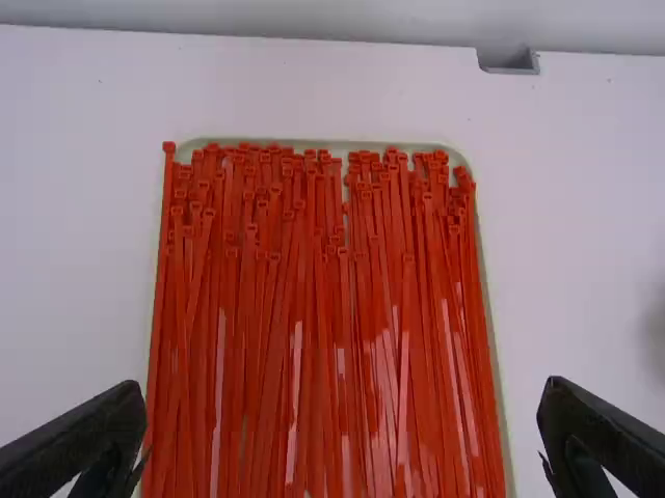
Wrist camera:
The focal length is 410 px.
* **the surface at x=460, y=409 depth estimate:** 308 millimetres
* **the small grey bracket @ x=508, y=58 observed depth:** 432 millimetres
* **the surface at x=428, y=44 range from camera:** 431 millimetres
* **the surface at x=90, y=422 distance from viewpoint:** 74 millimetres
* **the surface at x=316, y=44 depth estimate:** 398 millimetres
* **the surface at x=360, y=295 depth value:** 319 millimetres
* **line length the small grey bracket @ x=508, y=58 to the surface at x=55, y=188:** 452 millimetres
